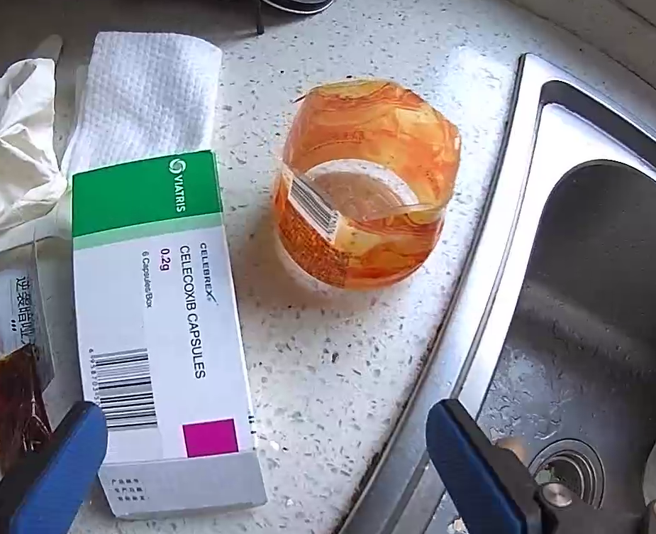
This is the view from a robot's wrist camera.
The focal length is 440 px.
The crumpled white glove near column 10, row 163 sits 140 millimetres from the camera.
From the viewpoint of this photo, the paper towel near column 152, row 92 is 190 millimetres away.
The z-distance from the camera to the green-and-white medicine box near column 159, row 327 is 129 millimetres.
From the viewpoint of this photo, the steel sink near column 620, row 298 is 316 millimetres away.
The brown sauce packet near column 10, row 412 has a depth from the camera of 134 millimetres.
